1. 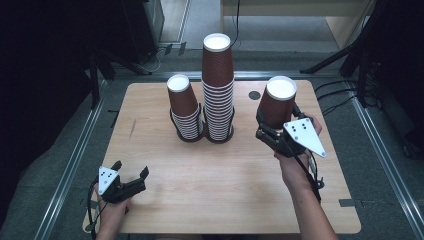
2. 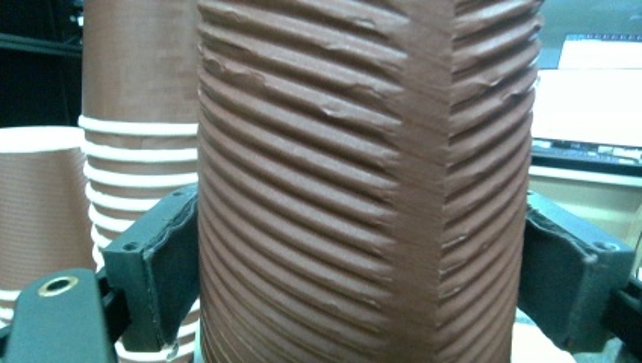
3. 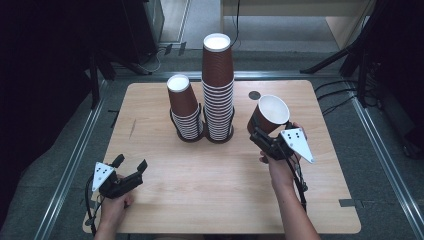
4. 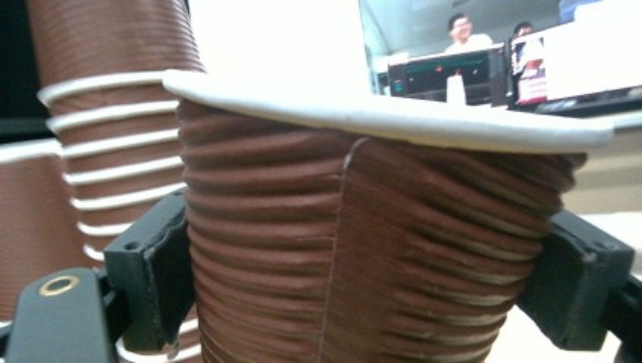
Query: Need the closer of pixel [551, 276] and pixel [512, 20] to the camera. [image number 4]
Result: pixel [551, 276]
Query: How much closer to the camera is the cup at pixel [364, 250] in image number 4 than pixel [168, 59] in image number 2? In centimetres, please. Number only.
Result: 11.9
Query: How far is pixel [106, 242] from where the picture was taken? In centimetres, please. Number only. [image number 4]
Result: 16.6
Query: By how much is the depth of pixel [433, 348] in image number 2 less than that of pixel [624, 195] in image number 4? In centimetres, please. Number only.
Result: 129.2
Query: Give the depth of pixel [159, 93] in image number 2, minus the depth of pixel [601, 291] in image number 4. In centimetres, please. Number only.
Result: 10.9
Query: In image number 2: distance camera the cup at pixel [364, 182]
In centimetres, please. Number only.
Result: 4.4
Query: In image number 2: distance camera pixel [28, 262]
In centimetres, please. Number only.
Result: 22.9
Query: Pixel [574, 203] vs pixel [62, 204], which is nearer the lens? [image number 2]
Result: pixel [62, 204]
